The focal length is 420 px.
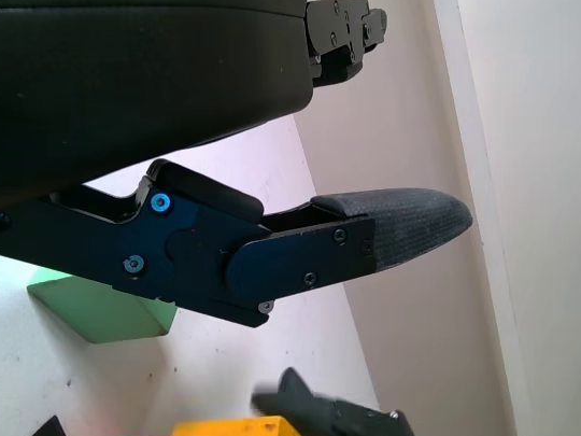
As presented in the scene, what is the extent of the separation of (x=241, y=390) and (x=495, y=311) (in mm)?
467

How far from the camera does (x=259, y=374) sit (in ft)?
1.156

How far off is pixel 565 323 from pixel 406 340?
0.233 m

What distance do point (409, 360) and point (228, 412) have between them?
0.472 m

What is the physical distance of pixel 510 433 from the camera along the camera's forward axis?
0.720 meters

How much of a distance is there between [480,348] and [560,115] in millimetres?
360

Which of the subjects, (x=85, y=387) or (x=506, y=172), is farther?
(x=506, y=172)

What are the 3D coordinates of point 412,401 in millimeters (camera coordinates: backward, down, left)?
(-722, 305, -203)

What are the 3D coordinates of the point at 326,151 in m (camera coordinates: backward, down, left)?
(-0.601, -0.095, -0.051)

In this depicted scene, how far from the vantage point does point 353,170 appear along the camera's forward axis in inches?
23.82

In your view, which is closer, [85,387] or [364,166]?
[85,387]

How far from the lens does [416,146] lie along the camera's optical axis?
581 mm

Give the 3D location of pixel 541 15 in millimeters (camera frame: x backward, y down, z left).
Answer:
(-513, -248, -308)

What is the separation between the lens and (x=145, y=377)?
0.738ft

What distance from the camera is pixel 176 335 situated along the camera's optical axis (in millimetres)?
260

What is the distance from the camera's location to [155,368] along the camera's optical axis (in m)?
0.234

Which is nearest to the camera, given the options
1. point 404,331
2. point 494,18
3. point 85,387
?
point 85,387

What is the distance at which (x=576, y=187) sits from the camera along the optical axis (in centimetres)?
57.7

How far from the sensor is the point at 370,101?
0.568 metres

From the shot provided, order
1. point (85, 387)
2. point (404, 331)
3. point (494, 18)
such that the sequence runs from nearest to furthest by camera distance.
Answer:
point (85, 387) < point (494, 18) < point (404, 331)

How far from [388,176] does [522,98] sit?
0.195 meters

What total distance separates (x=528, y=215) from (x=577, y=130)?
12.6cm
